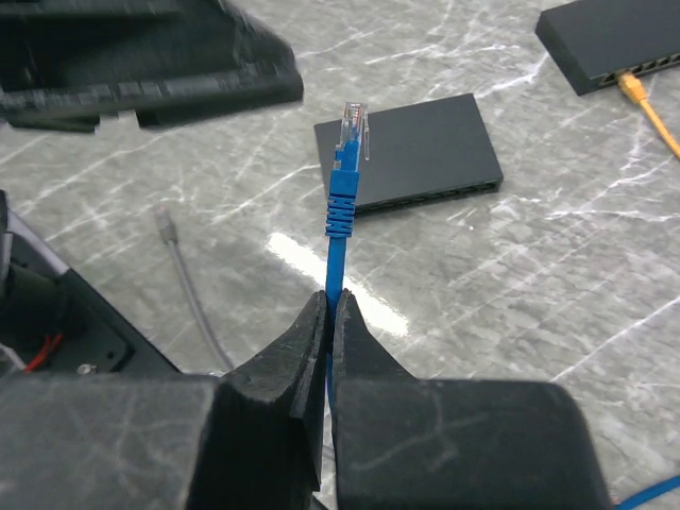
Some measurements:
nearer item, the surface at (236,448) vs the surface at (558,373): the surface at (236,448)
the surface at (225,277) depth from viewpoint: 38.6 cm
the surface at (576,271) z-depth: 35.4 cm
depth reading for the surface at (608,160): 39.1 cm
